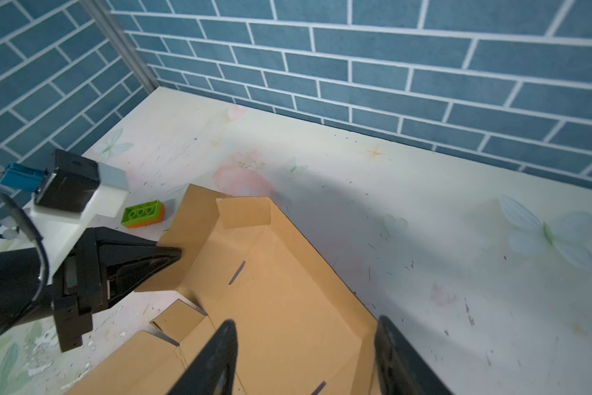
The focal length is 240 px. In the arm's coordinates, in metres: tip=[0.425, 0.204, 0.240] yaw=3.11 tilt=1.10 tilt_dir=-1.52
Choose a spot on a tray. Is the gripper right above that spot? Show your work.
Tray: pixel (272, 294)
Where the gripper would land: (327, 358)
Gap right in the picture ≈ -0.056 m
Gap up in the picture ≈ 0.056 m
Picture right, in the arm's axes = (cos(yaw), sin(yaw)) = (cos(3.11), sin(3.11)) = (-1.000, 0.032)
Picture up, in the arm's axes = (-sin(yaw), cos(yaw)) = (-0.032, -1.000)
Move = gap right × picture right + gap up × picture up = -0.056 × (-1.000, 0.032) + 0.056 × (-0.032, -1.000) = (0.054, -0.058) m
Target = tip + move = (0.425, 0.204) + (0.054, -0.058) = (0.479, 0.146) m
Distance to move = √(0.054² + (-0.058)²) = 0.079 m
Lined up (within 0.02 m)? 0.079 ≥ 0.02, so no
